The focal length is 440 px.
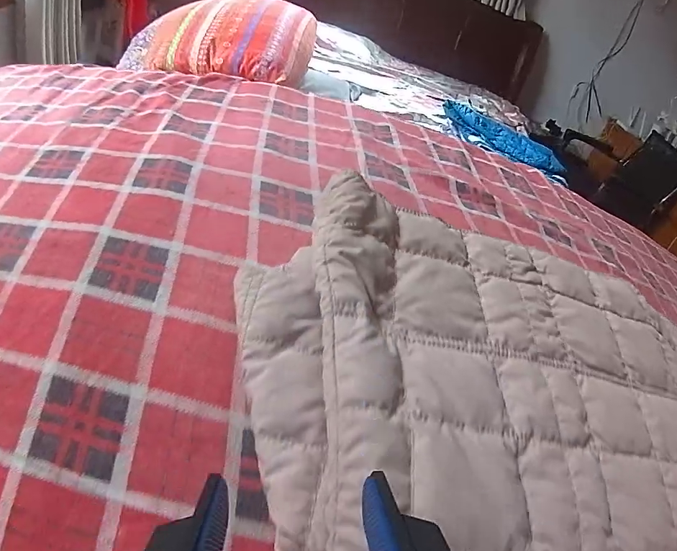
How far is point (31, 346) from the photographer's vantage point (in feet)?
0.612

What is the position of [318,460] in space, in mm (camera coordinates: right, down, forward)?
(-7, 66, 152)

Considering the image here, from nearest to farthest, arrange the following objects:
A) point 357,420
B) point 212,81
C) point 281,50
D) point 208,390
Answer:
1. point 357,420
2. point 208,390
3. point 212,81
4. point 281,50

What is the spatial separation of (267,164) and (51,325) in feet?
0.742

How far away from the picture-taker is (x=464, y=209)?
411 millimetres

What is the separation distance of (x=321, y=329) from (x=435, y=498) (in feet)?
0.286

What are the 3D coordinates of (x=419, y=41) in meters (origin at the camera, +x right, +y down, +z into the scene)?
(0.475, -1.341, 2.265)

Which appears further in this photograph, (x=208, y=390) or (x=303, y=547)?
(x=208, y=390)

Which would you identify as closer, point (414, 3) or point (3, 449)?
point (3, 449)

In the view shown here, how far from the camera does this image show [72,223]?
25.9cm

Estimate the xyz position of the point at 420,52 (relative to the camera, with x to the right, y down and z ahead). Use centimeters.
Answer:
(48.0, -128.5, 230.8)

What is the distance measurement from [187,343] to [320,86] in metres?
1.448

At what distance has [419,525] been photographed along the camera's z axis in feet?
0.282

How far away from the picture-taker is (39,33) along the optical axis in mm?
1224

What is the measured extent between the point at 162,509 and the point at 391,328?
127 millimetres

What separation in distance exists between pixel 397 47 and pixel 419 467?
2.564m

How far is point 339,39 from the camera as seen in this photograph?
6.647 feet

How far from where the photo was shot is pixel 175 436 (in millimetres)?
178

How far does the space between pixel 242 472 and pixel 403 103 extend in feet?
5.622

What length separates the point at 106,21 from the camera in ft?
5.375

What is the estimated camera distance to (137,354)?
0.202 metres

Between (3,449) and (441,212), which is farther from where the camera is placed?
(441,212)

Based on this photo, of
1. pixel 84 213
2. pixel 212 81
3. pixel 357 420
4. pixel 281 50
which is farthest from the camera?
pixel 281 50
